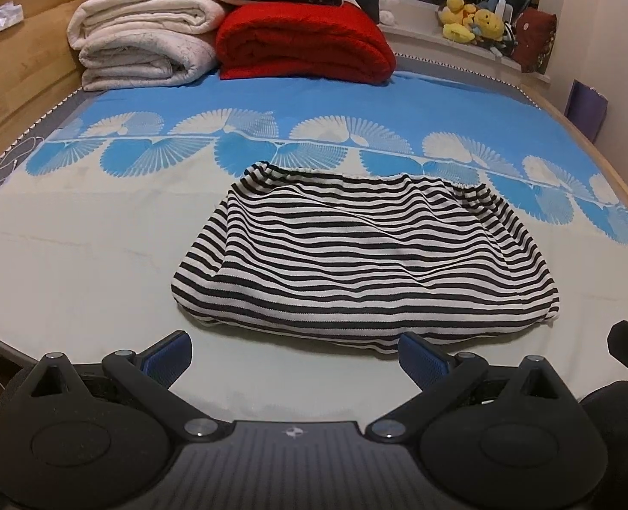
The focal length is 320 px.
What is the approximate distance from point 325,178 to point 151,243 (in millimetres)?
284

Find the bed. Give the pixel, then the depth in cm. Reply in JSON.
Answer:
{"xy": [91, 250], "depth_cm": 42.4}

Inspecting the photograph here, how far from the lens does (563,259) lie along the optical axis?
47.8 centimetres

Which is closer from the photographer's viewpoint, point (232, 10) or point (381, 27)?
point (232, 10)

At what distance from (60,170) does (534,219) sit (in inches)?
42.23

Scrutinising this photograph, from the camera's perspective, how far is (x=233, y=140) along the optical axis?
652 millimetres

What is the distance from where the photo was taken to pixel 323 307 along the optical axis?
0.328m

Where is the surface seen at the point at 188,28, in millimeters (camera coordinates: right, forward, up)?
(-403, 802, 752)

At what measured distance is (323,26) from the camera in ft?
2.557

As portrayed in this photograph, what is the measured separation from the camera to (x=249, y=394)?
12.05 inches

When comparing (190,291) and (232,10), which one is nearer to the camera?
(190,291)

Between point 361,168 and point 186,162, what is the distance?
350 mm

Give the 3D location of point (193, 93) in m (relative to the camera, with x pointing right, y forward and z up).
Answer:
(-0.366, 0.847, 0.499)

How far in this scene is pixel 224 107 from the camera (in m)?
0.775

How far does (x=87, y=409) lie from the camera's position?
5.4 cm

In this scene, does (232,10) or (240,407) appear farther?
(232,10)

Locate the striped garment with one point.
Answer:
[361, 253]

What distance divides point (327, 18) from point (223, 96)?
0.404 m

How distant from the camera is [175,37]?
791 millimetres
